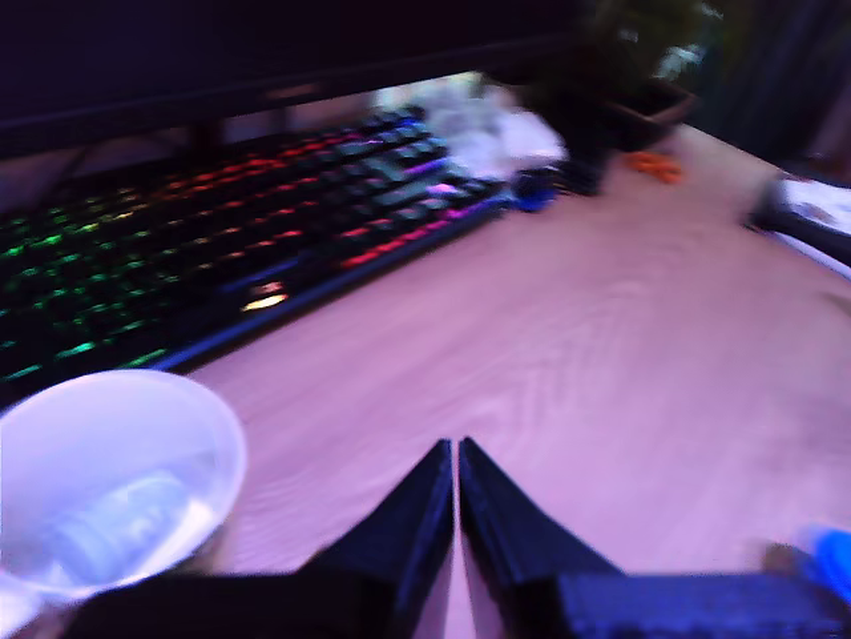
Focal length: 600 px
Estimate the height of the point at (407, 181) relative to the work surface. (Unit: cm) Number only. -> 3.9
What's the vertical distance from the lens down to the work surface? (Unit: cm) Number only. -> 26.1
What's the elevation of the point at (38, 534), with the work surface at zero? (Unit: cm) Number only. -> 4.4
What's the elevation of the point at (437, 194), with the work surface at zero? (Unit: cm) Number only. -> 3.6
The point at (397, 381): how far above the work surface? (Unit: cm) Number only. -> 0.0
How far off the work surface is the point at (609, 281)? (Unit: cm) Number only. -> 0.0
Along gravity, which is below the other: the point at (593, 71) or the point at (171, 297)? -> point at (171, 297)
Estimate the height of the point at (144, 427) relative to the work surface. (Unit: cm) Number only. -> 5.7
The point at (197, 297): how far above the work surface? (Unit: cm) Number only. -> 3.9
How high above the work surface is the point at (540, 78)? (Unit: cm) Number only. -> 5.2
